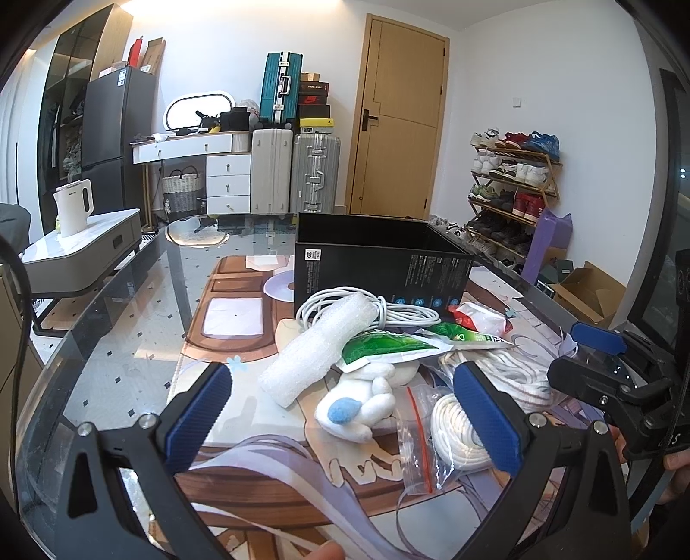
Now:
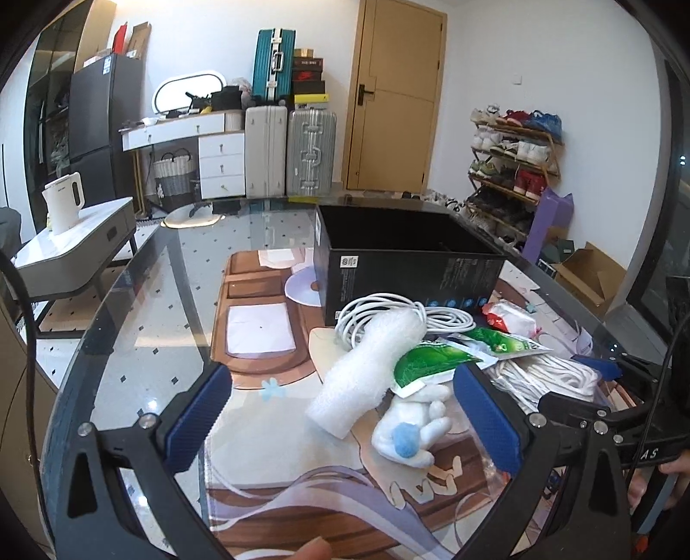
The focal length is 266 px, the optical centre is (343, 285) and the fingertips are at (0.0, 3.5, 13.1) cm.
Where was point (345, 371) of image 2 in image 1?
[296, 346]
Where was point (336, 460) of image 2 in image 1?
[280, 430]
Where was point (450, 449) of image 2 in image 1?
[398, 435]
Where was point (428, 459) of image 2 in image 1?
[364, 432]
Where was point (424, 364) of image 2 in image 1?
[375, 347]
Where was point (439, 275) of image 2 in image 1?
[404, 271]
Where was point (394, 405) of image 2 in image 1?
[341, 382]
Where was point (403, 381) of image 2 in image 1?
[349, 359]
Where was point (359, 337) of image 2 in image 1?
[316, 321]
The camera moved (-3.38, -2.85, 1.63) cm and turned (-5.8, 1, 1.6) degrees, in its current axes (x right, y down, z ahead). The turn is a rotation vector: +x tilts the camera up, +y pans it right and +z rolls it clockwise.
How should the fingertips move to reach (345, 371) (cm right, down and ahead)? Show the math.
Same point in image 1: (296, 346)
Lens distortion: small
Without the rotation = (296, 346) rotated by (5.8, -1, -1.6) degrees = (293, 320)
Parallax in x = 293 - 345 = -52 px
Pixels from centre = 293 - 343 = -50 px
Depth = (focal length · move right - pixels from centre · move ahead) / parallax = (266 · (-3.38) - (-50) · 1.63) / (-52) = (-899.08 - (-81.5)) / (-52) = -817.58 / (-52) = 15.7 cm
Right of the camera ≈ 0.2 cm
Down from the camera ≈ 5.3 cm
Offset = (right, down, depth) - fingertips = (0.2, 5.3, 15.7) - (0.0, 3.5, 13.1) = (0.2, 1.8, 2.6) cm
Between the fingers? no
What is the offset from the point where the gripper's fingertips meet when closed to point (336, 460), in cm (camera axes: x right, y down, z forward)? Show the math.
Same point in image 1: (280, 430)
Lens distortion: too large to triangulate
Estimated depth ≈ 13.1 cm
Right of the camera ≈ -0.4 cm
Down from the camera ≈ 10.3 cm
Offset = (right, down, depth) - fingertips = (-0.4, 10.3, 13.1) - (0.0, 3.5, 13.1) = (-0.4, 6.8, 0.0) cm
Between the fingers? no
